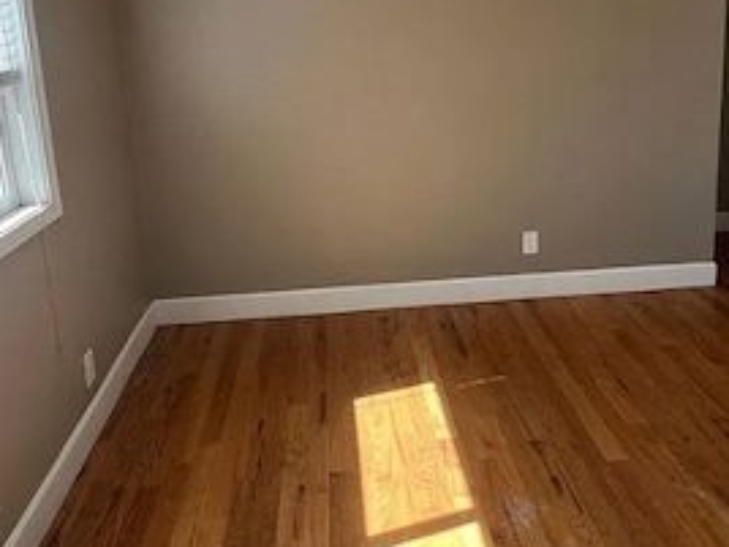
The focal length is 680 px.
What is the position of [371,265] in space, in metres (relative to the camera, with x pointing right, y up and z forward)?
(0.06, 0.08, 3.70)

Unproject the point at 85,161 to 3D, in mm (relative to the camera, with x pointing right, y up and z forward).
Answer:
(-1144, 493, 2857)

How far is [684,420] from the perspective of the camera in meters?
2.62

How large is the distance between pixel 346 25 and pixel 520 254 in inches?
60.7

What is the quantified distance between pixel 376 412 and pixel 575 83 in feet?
6.33

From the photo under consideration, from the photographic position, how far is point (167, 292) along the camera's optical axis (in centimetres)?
374

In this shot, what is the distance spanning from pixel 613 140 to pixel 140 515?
2749 millimetres

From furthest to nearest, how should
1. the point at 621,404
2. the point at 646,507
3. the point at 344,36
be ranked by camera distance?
the point at 344,36 → the point at 621,404 → the point at 646,507

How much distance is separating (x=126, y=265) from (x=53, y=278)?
2.78 ft

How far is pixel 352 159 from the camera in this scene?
3479 millimetres

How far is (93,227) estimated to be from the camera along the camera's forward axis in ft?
9.62

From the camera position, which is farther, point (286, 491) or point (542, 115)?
point (542, 115)

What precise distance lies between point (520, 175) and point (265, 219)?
1.38 m

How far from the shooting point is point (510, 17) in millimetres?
3222

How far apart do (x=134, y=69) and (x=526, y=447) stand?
98.5 inches

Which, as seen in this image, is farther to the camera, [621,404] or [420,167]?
[420,167]

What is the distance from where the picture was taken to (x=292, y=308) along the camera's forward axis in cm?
377

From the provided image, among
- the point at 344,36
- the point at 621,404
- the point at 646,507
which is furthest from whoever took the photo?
the point at 344,36

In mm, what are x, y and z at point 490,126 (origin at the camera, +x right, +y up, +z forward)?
(677, 793, 3421)

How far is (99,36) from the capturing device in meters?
2.99

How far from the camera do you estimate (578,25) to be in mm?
3244

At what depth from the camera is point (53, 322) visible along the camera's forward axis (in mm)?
2492

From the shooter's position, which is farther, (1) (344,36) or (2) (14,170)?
(1) (344,36)
